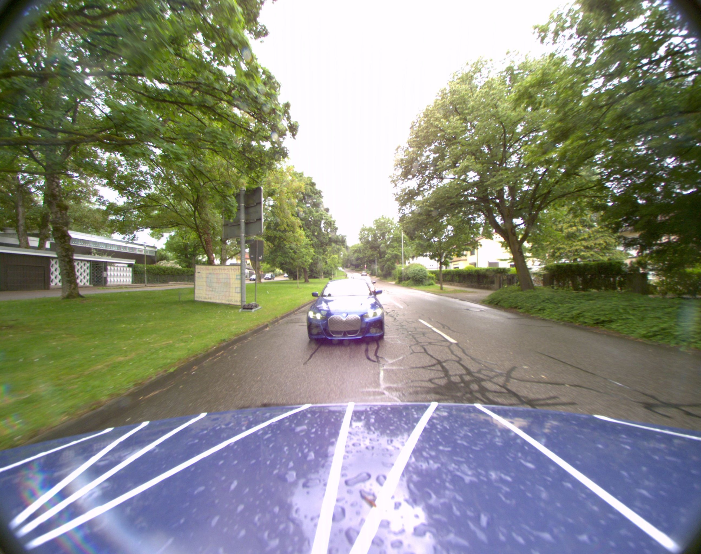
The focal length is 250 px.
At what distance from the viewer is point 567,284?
1407 centimetres

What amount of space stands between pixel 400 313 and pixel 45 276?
30.3 metres

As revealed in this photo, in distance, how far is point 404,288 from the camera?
2696 cm

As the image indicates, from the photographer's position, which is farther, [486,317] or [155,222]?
[155,222]

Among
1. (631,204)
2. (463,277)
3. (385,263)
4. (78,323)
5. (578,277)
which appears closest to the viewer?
(78,323)

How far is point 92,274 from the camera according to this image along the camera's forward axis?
985 inches

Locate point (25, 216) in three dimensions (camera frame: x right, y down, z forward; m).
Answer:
(-29.58, -5.71, 22.26)

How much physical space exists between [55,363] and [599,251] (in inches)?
1050

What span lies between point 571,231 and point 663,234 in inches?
442

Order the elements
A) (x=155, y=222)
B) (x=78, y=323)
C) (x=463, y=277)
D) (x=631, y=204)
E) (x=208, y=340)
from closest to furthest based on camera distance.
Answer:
(x=208, y=340), (x=78, y=323), (x=631, y=204), (x=155, y=222), (x=463, y=277)

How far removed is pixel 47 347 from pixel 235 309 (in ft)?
19.1

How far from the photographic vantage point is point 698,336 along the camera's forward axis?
5049 millimetres

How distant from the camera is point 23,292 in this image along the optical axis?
17.9m

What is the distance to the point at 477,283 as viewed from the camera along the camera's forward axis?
23.4 m

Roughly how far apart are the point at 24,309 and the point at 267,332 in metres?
9.64

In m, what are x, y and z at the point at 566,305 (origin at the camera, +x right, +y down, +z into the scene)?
(7.70, 0.93, 8.85)

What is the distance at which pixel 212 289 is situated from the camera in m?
11.4

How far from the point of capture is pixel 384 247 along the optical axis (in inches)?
2085

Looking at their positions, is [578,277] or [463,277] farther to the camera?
[463,277]

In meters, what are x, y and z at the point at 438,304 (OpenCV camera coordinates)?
(4.77, 1.34, 13.56)

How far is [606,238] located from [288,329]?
73.5 ft

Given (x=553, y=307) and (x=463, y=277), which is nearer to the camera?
(x=553, y=307)

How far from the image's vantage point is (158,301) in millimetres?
12383
